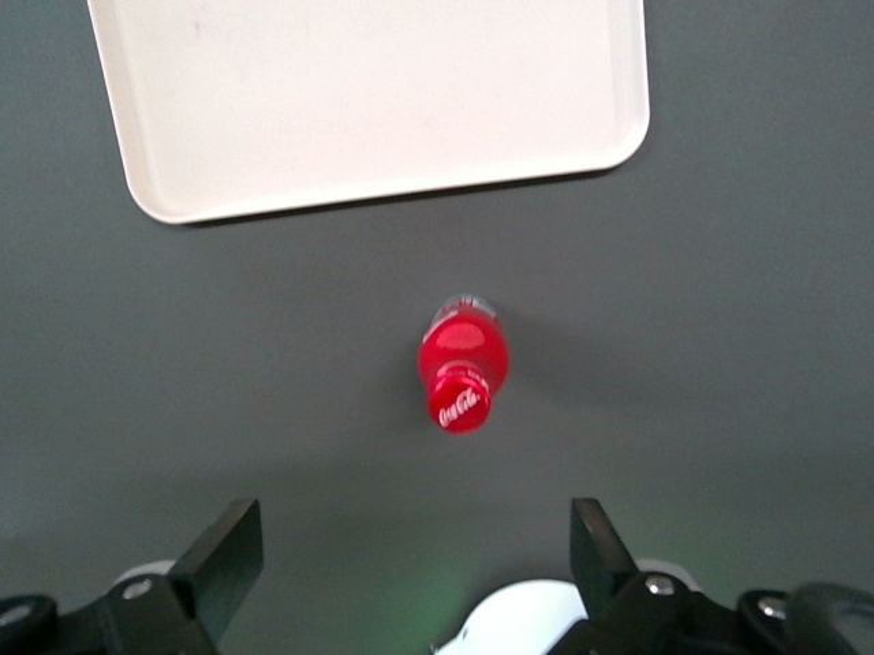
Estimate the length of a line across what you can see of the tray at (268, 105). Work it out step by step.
Physical span ≈ 38.7 cm
Edge pixels: (112, 111), (647, 111)
Span in the image = 647 − 112 = 535 px
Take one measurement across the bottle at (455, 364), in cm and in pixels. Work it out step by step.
Physical span ≈ 5.0 cm
Edge pixels: (419, 374), (507, 352)
Span in the image = √((507 − 419)² + (374 − 352)²) = 91 px
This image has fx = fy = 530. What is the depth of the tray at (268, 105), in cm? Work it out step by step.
Depth = focal length × physical span / span in the image = 530 × 38.7 / 535 = 38.3 cm
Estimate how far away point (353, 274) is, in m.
0.40
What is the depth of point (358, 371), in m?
0.41
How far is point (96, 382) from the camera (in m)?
0.42
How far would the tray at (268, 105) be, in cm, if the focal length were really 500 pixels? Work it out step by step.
Depth = focal length × physical span / span in the image = 500 × 38.7 / 535 = 36.2 cm
